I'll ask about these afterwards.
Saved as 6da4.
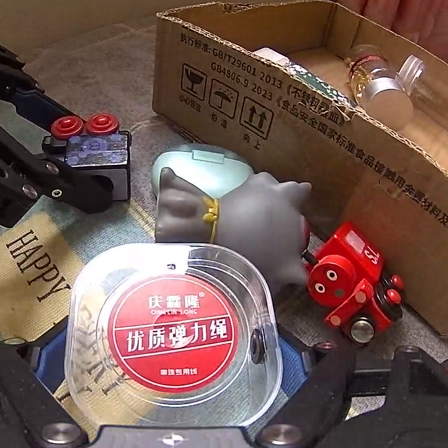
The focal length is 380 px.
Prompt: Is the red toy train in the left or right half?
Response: right

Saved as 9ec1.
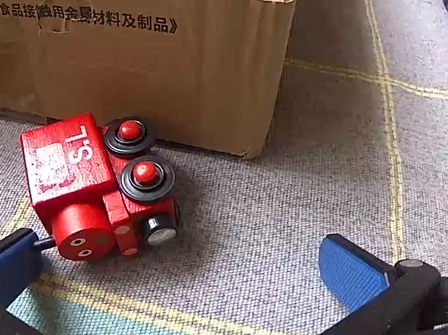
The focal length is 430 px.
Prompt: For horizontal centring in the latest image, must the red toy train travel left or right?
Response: right

